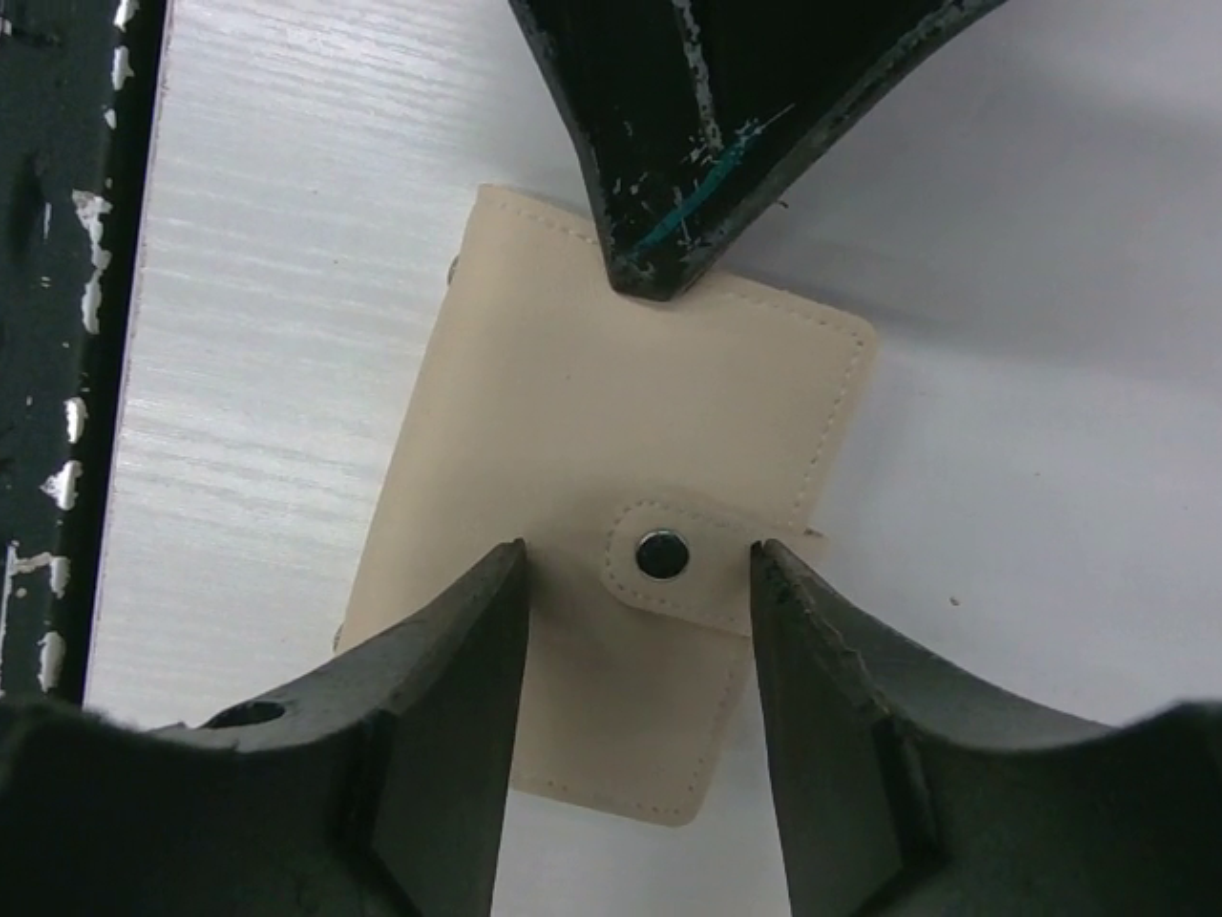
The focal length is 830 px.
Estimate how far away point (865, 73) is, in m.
0.096
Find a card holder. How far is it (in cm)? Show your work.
Location: (619, 419)
Endpoints: (512, 783), (669, 304)
Size in the image = sqrt((669 - 512)^2 + (783 - 304)^2) = 504 px
True size: about 9.6 cm
Depth = focal length * true size / size in the image = 830 * 9.6 / 504 = 15.8 cm
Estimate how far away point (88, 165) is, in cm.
14.3
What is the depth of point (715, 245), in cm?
12.7
